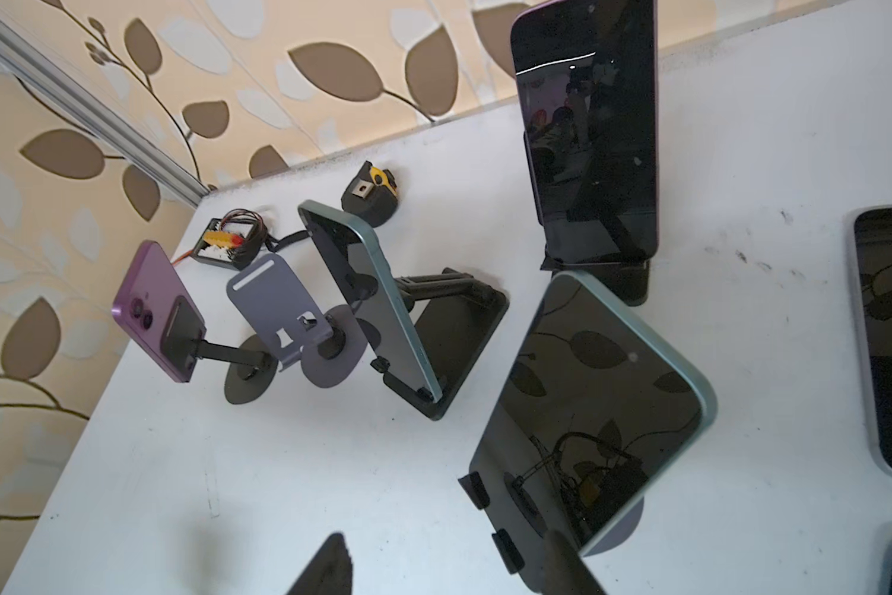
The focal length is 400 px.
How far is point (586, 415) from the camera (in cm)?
15.4
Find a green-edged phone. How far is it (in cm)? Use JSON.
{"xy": [595, 405], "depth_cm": 15.0}
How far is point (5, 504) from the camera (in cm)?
55.3
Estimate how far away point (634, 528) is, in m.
0.23
